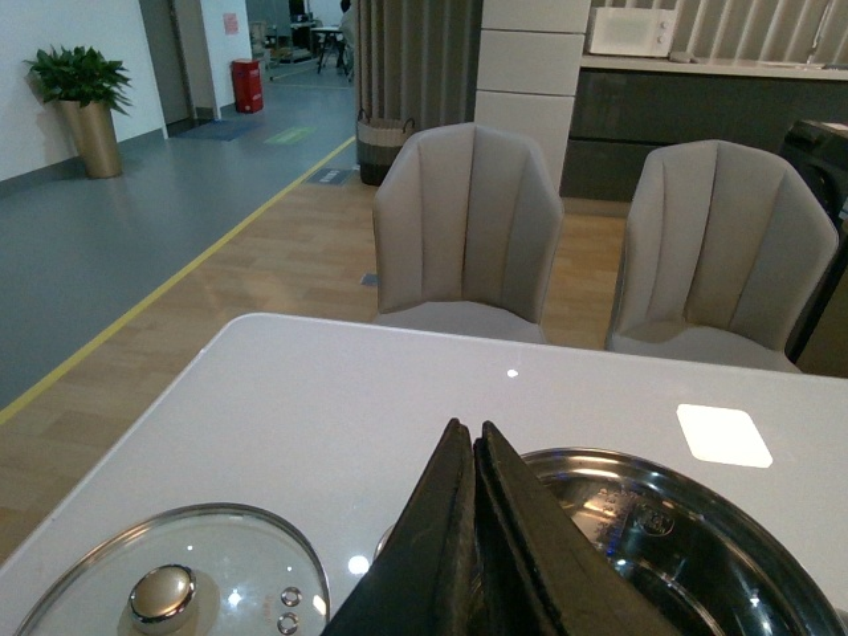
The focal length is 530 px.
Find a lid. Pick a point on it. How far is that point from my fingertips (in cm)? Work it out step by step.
Where the fingertips would meet: at (469, 438), depth ~ 10.2 cm
Lid: at (210, 569), depth ~ 47.0 cm
Forward = object depth - fingertip depth = 47.0 - 10.2 = 36.8 cm
Right of the fingertips ~ -19.9 cm
Down from the fingertips ~ 19.6 cm
Straight-line distance = sqrt(forward**2 + right**2 + down**2) = sqrt(36.8**2 + (-19.9)**2 + 19.6**2) = 46.2 cm
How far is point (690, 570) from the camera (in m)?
0.371
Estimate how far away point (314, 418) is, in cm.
65.7
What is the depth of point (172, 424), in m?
0.639
